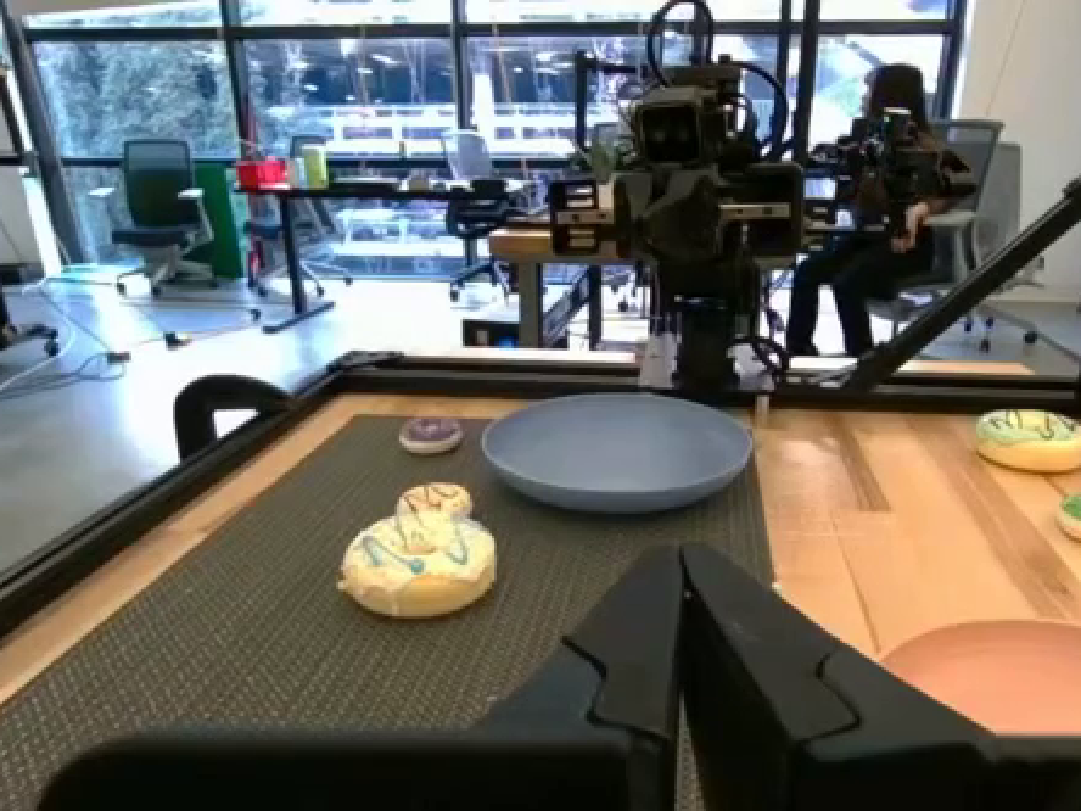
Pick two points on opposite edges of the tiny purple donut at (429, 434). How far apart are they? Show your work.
Physical size ≈ 5.1 cm
Edge pixels: (400, 437), (461, 437)
Size in pixels = 461 - 400 = 61 px
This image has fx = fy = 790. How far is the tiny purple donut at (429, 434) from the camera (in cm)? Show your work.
Depth = focal length · physical size / size in pixels = 790 · 5.1 / 61 = 66.0 cm
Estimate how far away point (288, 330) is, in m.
4.28
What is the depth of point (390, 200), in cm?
421.8
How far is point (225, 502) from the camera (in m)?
0.56
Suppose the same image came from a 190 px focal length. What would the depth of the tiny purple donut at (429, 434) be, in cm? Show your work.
Depth = focal length · physical size / size in pixels = 190 · 5.1 / 61 = 15.9 cm
